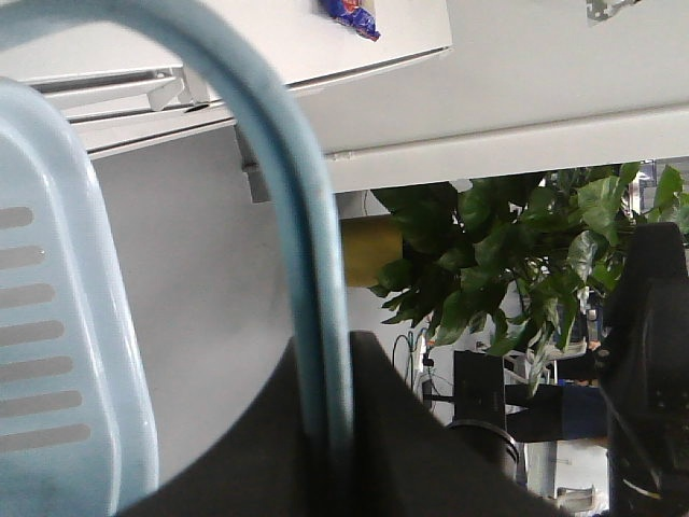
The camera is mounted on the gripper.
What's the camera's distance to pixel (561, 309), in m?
1.68

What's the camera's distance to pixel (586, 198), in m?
1.40

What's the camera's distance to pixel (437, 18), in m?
1.02

